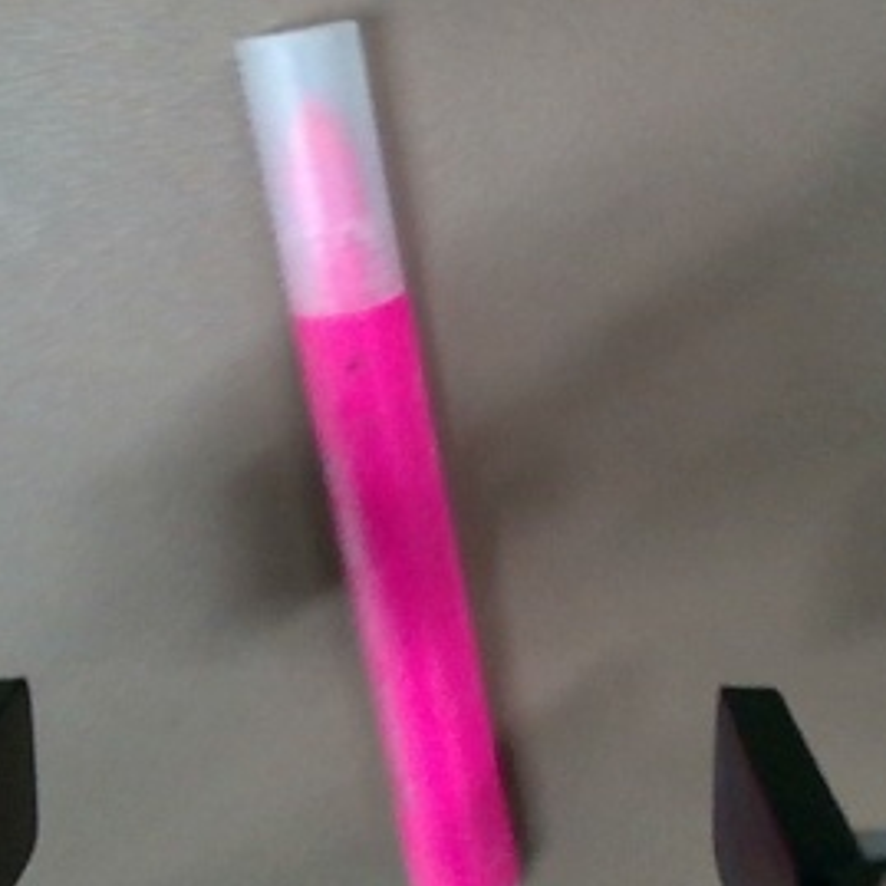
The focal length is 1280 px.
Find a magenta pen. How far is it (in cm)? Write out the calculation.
Position in the image: (380, 531)
Endpoints: (329, 501), (446, 479)
Size in pixels = sqrt((446 - 329)^2 + (501 - 479)^2) = 119 px
Physical size ≈ 1.6 cm
Distance from the camera = focal length * physical size / size in pixels = 1280 * 1.6 / 119 = 17.2 cm
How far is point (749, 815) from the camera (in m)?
0.13
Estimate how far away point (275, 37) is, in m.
0.15
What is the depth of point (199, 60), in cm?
16.3
